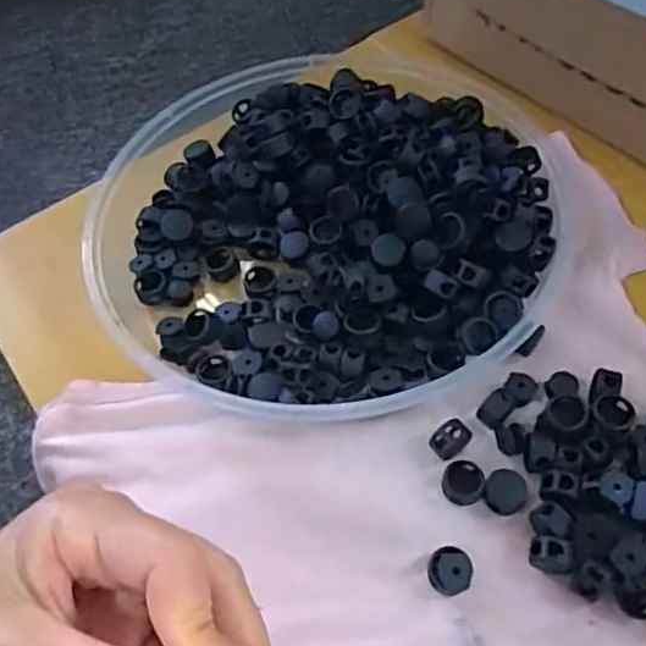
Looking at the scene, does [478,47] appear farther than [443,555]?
Yes

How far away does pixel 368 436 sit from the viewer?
1.026 ft

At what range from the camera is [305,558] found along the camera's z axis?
285mm

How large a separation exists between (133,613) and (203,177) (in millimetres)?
237

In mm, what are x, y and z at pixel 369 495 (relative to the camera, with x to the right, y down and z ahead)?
(20, 74, 299)

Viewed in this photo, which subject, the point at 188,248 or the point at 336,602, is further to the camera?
the point at 188,248

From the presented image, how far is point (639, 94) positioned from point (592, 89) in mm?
29

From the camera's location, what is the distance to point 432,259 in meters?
0.328

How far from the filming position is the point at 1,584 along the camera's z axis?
203mm

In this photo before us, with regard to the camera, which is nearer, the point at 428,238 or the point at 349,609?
the point at 349,609

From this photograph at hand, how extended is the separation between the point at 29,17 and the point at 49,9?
0.145ft

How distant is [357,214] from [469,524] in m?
0.157

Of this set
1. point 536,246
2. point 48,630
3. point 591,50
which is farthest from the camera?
point 591,50

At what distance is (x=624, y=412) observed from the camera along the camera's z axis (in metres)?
0.296

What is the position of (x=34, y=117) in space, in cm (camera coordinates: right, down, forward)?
(-51.5, -36.7, 124.0)

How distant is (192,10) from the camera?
1379 mm

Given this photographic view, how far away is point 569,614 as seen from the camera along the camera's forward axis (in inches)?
10.50

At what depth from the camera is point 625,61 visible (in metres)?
0.343

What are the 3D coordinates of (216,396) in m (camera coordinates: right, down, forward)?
(-0.044, 0.030, 0.287)

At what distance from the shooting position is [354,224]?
1.154ft

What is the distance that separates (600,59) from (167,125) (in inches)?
9.18

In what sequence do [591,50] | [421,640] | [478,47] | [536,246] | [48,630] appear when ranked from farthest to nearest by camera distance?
[478,47]
[591,50]
[536,246]
[421,640]
[48,630]

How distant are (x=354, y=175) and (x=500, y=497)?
6.81 inches
